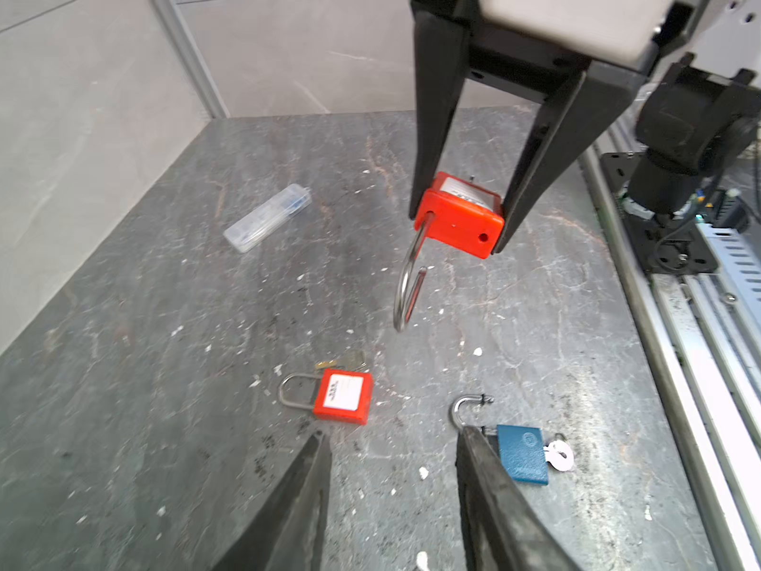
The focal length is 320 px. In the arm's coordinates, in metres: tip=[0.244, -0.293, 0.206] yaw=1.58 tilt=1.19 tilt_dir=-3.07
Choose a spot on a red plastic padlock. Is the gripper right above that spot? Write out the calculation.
Red plastic padlock: at (344, 393)
Where the gripper would land: (432, 523)
Gap right in the image: about -0.069 m
Gap up in the image: about 0.088 m
Image right, in the arm's axes = (cos(yaw), sin(yaw)) = (cos(1.58), sin(1.58)) = (-0.009, 1.000)
Image up, in the arm's axes = (-sin(yaw), cos(yaw)) = (-1.000, -0.009)
Move = gap right * image right + gap up * image up = -0.069 * (-0.009, 1.000) + 0.088 * (-1.000, -0.009) = (-0.087, -0.070) m
Goal = tip + move = (0.244, -0.293) + (-0.087, -0.070) = (0.157, -0.363) m
Distance to move = sqrt((-0.087)^2 + (-0.070)^2) = 0.112 m
Lined up (within 0.02 m)? 0.112 >= 0.02, so no
